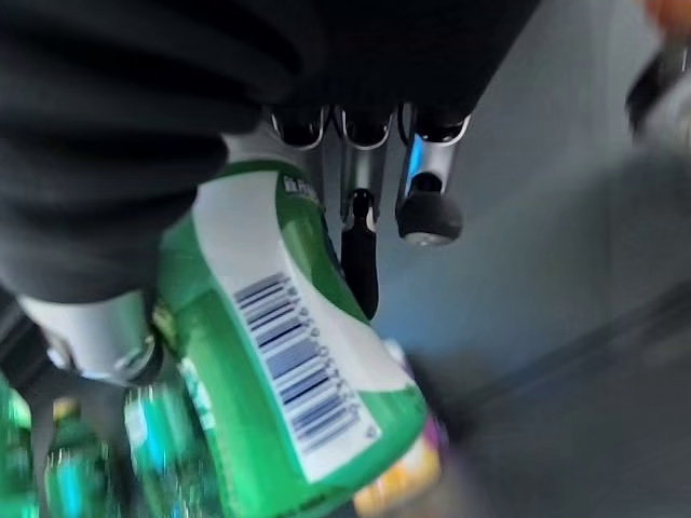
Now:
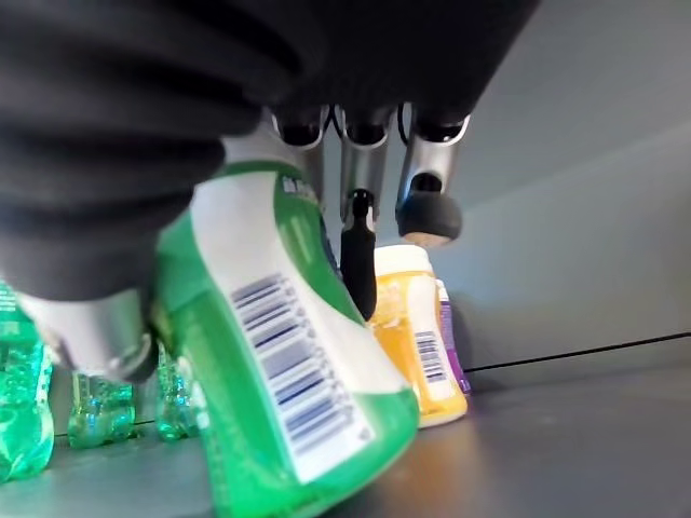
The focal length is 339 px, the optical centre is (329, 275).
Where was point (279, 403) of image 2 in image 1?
moved
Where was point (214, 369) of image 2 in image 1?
moved
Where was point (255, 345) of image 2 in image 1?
moved
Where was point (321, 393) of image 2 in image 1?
moved
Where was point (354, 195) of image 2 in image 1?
on the gripper
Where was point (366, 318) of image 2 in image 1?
on the gripper
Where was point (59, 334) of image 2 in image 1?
on the gripper
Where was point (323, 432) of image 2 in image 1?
moved
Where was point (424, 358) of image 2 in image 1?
hidden
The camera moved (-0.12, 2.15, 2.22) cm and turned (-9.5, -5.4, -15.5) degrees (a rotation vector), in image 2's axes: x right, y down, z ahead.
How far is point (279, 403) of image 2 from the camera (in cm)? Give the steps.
Same point in image 1: it moved, so can't triangulate
Depth by eye ≈ 7.3 cm
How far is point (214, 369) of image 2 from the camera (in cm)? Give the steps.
Same point in image 1: it moved, so can't triangulate
Depth by eye ≈ 7.7 cm
